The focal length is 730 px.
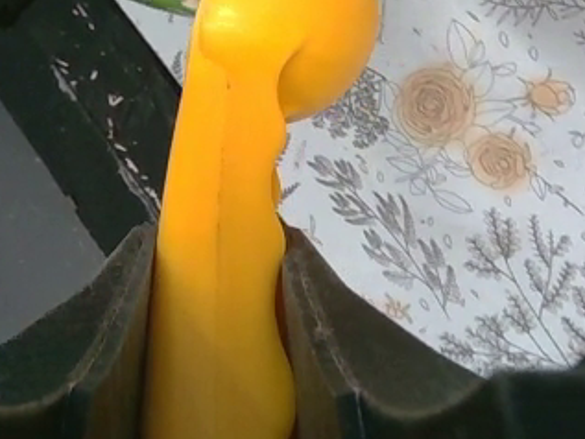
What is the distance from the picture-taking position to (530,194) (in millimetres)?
361

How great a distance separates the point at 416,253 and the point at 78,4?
27.4 cm

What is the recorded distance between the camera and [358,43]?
178mm

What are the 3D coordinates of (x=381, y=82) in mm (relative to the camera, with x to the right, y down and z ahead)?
(46, -73, 383)

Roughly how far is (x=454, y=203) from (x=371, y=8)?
0.210m

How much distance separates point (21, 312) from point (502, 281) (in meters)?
0.351

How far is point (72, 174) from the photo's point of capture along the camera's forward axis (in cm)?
49.1

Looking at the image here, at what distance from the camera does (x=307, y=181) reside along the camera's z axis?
0.412 metres

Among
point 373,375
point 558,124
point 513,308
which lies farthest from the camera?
point 513,308

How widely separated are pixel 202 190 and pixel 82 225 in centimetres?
38.7

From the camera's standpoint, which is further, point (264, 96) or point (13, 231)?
point (13, 231)

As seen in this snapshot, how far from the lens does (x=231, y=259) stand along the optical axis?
124mm

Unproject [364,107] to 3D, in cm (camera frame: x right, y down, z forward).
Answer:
(3.8, -6.0, 39.0)

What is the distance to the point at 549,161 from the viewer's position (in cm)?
35.4

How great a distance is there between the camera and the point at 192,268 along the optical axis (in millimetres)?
122

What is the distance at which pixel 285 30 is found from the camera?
0.162 m

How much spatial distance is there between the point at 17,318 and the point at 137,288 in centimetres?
47.7

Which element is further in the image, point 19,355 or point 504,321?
point 504,321

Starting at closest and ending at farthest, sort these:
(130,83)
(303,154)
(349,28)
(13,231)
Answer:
(349,28)
(303,154)
(130,83)
(13,231)

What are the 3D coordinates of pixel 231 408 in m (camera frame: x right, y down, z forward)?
(-0.009, 0.028, 0.111)

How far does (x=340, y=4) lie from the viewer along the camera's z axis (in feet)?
0.562

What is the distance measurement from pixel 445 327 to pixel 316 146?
0.385 feet
